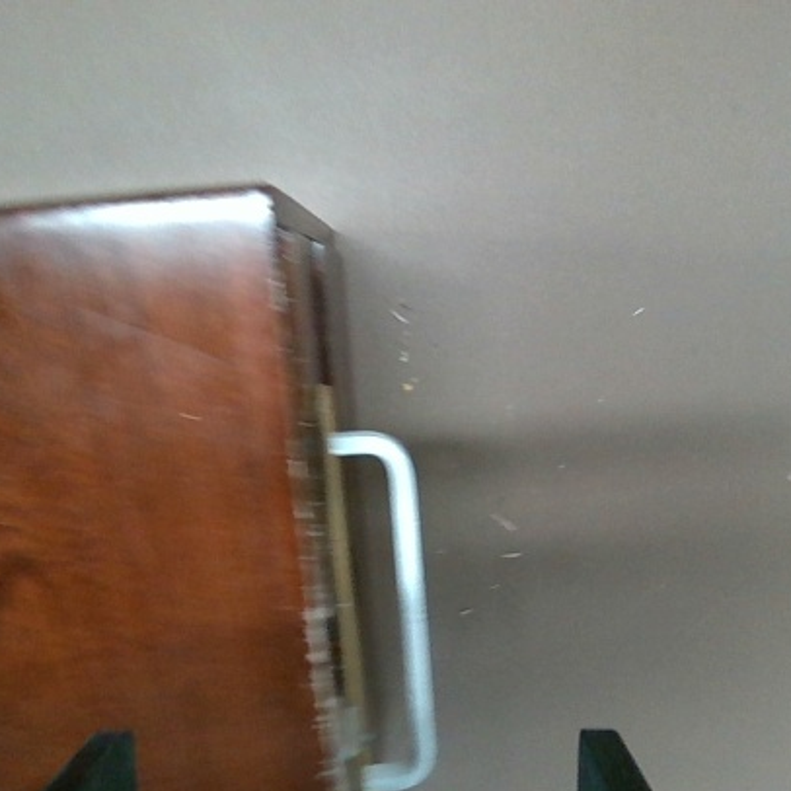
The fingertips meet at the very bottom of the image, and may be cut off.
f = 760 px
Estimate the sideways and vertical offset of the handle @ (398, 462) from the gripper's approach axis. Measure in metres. 0.01 right, 0.05 up
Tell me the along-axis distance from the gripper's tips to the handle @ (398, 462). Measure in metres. 0.16
